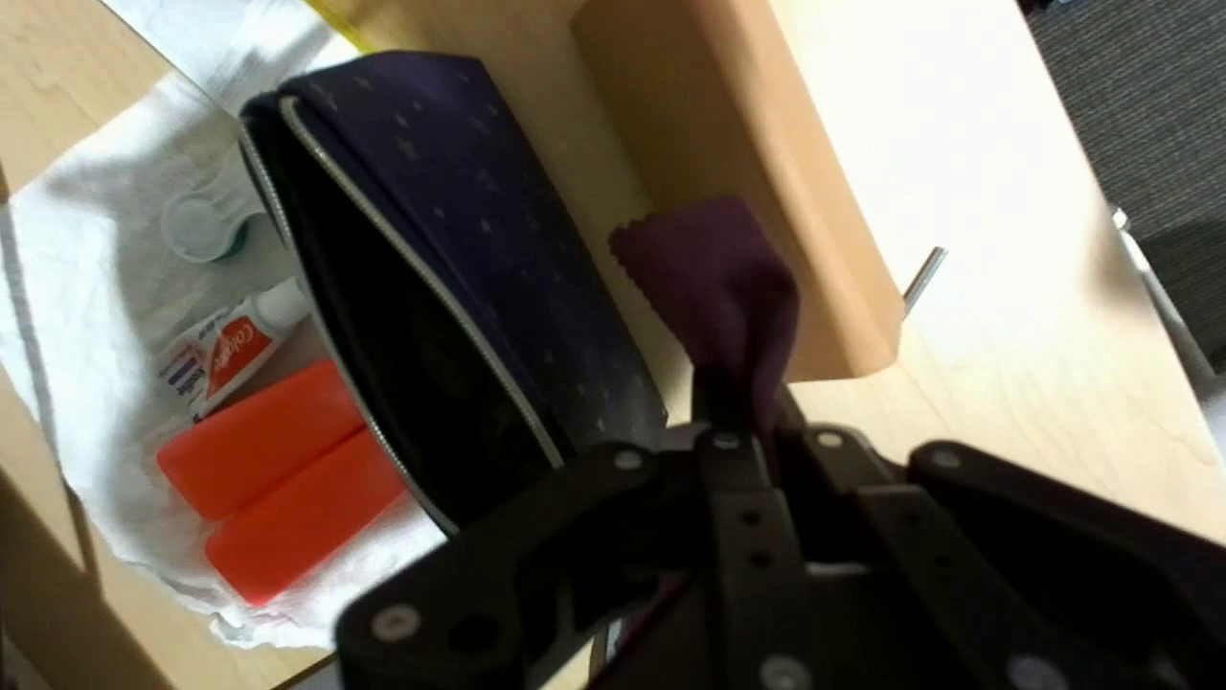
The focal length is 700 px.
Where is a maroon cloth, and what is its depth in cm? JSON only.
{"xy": [695, 255], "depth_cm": 15.5}
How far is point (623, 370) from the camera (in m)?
0.271
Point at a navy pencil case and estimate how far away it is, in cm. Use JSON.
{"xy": [509, 336], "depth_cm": 19.0}
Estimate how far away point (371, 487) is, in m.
0.317
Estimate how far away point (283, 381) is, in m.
0.308
